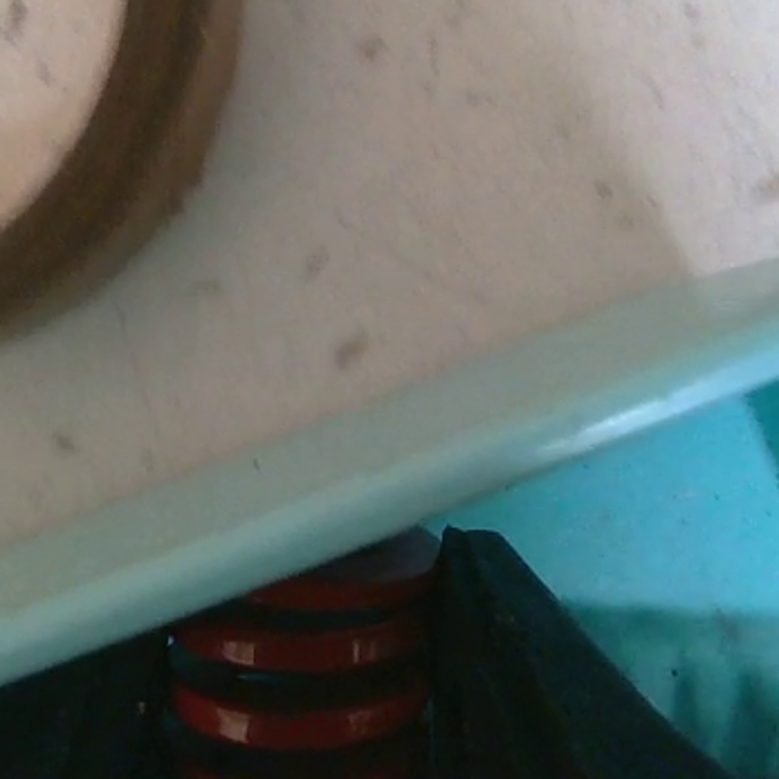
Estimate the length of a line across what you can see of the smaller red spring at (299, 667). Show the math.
True span ~ 2.4 cm
Endpoints: (173, 667), (423, 667)
Span in pixels = 423 - 173 = 250 px
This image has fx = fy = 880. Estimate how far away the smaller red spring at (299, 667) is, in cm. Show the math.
Distance = focal length * true span / span in pixels = 880 * 2.4 / 250 = 8.4 cm
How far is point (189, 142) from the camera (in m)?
0.100
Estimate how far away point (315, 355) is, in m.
0.112
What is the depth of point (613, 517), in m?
0.107
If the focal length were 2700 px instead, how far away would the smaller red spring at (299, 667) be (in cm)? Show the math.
Distance = focal length * true span / span in pixels = 2700 * 2.4 / 250 = 25.9 cm
